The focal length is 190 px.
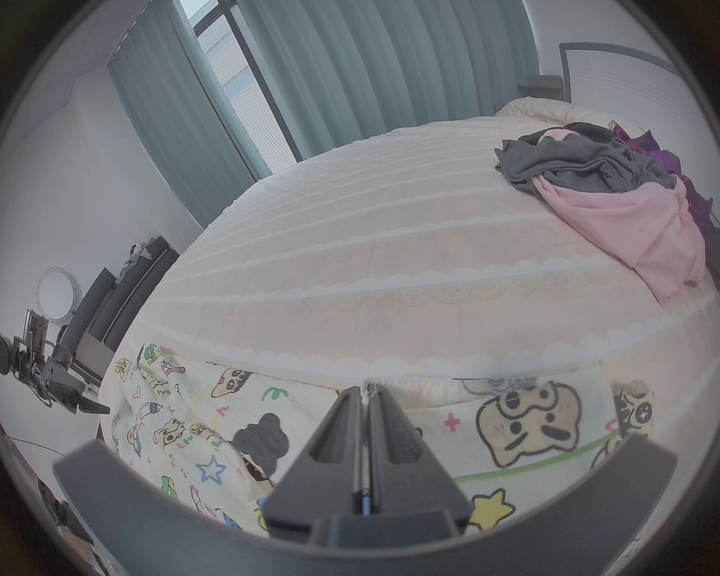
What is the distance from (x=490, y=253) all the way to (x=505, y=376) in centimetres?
11.1

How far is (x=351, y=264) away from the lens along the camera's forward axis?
0.209 m

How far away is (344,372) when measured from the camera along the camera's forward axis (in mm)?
130

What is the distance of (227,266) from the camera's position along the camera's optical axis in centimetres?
33.5

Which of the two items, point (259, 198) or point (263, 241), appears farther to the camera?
point (259, 198)

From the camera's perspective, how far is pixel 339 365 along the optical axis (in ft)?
0.446

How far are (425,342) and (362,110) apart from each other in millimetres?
1507

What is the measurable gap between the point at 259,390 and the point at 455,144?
61.7 centimetres

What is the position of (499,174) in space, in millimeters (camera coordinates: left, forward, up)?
(-225, 241, 182)

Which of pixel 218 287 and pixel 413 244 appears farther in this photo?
pixel 218 287

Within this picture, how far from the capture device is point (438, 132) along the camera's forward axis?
53.3 cm

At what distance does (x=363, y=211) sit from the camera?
28.2 centimetres

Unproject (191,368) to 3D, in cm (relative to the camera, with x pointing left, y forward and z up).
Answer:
(21.0, 18.3, -10.0)

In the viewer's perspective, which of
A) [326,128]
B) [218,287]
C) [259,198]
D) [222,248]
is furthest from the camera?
[326,128]

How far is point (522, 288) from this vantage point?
0.124 m

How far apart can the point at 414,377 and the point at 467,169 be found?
13.71 inches

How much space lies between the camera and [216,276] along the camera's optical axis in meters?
0.327

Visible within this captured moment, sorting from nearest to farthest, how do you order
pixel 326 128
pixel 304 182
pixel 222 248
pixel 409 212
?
pixel 409 212 < pixel 222 248 < pixel 304 182 < pixel 326 128

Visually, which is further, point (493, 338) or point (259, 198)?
point (259, 198)

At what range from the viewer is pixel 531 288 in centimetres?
12.1

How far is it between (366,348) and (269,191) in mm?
790

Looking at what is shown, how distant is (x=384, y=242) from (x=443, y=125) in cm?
81.7

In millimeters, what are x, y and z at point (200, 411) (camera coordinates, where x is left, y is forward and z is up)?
(156, 135, -121)
